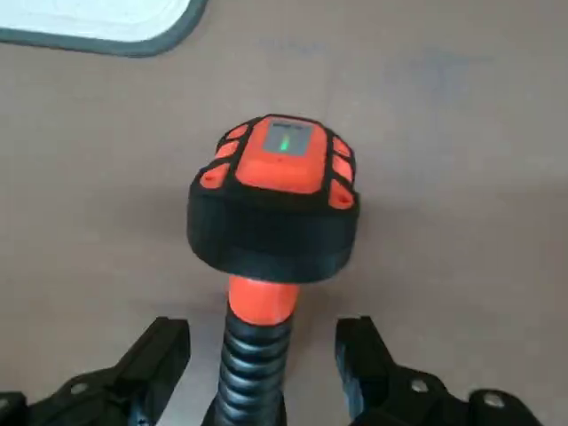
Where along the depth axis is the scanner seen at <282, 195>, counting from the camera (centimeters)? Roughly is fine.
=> 12 centimeters.
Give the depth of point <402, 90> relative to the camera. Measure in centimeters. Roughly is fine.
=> 20 centimeters.
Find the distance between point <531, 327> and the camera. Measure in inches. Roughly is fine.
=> 8 inches.
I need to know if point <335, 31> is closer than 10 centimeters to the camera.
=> No.
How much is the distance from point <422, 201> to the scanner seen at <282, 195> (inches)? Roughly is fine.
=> 5 inches.
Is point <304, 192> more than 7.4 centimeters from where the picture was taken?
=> Yes.
